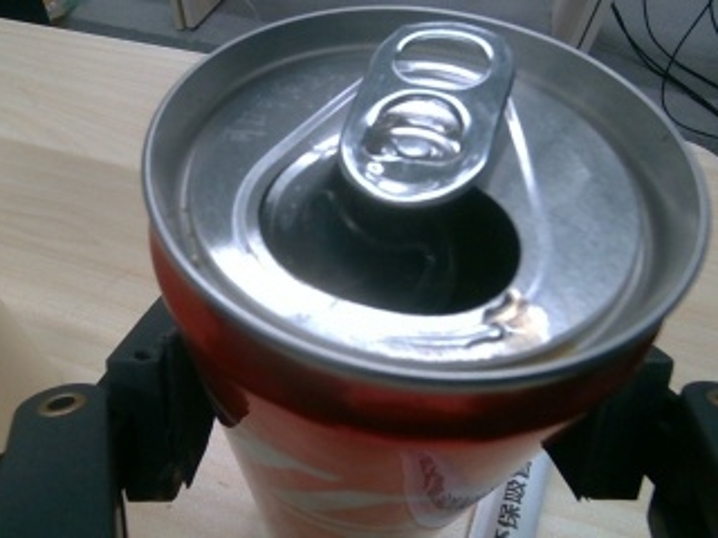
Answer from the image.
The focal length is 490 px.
Depth estimate for the point at (x=126, y=167), please. A rough figure will do. Answer in a sentence. The range from the camera to the point at (x=126, y=167) is 25 cm.
Guess how far the point at (x=696, y=362) is from the lens. A rough figure will do. Answer in a sentence. Judging by eye, the point at (x=696, y=362) is 21 cm from the camera.
When you look at this picture and think about how far things are from the camera, which would you say is nearer, the point at (x=604, y=447) or the point at (x=50, y=175)? Answer in a sentence. In this photo, of the point at (x=604, y=447) and the point at (x=50, y=175), the one closer to the camera is the point at (x=604, y=447).
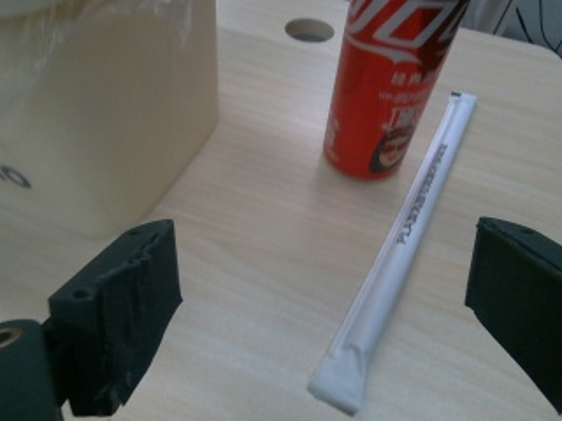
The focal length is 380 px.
Depth estimate for the red soda can seen at (x=390, y=79), please. A rough figure will do. Answer in a sentence. The range from the camera to the red soda can seen at (x=390, y=79) is 20 cm.
Guess how far the cream square bin seen at (x=67, y=113) is from the lens. A rough figure will do. Answer in a sentence. Judging by eye, the cream square bin seen at (x=67, y=113) is 15 cm from the camera.
When you look at this picture and think about how far things are from the camera, which would you say is nearer, the point at (x=417, y=153) or the white wrapped straw seen at (x=404, y=237)? Answer in a sentence. In this photo, of the point at (x=417, y=153) and the white wrapped straw seen at (x=404, y=237), the one closer to the camera is the white wrapped straw seen at (x=404, y=237).
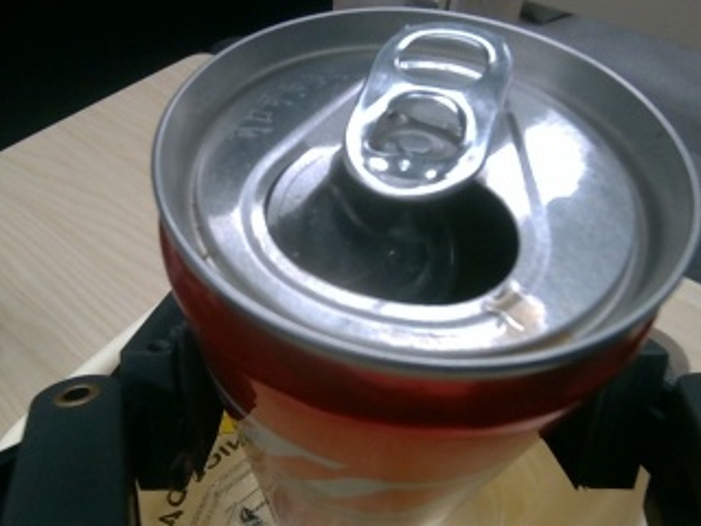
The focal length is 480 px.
Depth estimate for the point at (x=675, y=123), please. A rough figure will do. Answer in a sentence. The range from the camera to the point at (x=675, y=123) is 160 cm.
Guess how far the point at (x=695, y=404) is from the lens. A rough figure will do. Answer in a sentence. Judging by eye, the point at (x=695, y=404) is 6 cm from the camera.
When you look at this picture and think about how far things are from the camera, which would you say is nearer, the point at (x=97, y=82) or the point at (x=233, y=23)? Answer in a sentence. In this photo, of the point at (x=97, y=82) and the point at (x=233, y=23), the one closer to the camera is the point at (x=97, y=82).
